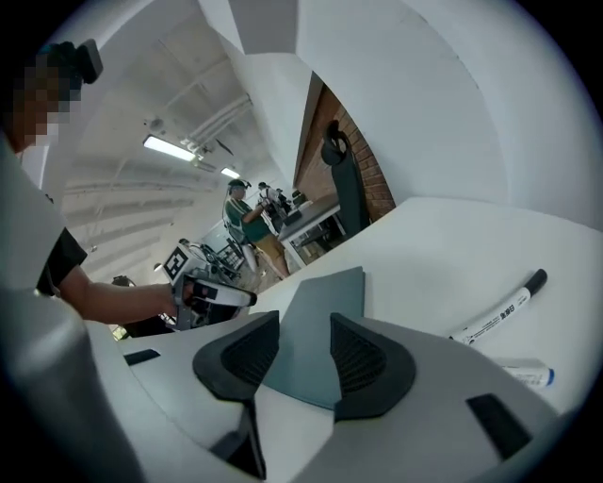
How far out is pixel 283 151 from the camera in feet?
6.976

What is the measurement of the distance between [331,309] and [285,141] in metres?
2.021

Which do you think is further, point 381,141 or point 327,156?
point 327,156

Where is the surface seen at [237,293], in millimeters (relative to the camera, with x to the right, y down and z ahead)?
(-106, 84, 218)

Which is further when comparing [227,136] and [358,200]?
[227,136]

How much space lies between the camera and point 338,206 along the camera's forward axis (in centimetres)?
112.2

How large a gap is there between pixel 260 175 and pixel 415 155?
17.114ft

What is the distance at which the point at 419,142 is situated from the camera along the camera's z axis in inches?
9.48

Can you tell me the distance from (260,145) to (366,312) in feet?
15.412

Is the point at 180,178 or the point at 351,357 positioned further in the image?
the point at 180,178

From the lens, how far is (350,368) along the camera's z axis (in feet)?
0.248

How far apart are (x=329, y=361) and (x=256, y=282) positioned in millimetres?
2876

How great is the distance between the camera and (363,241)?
353mm

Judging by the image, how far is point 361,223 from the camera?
0.555 metres

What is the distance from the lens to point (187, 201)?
4056mm

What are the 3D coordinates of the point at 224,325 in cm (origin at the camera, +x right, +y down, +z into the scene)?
(-4.7, 5.1, 7.4)

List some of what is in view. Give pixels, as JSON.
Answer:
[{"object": "blue cap", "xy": [551, 376]}]

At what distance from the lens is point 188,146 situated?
1681 mm
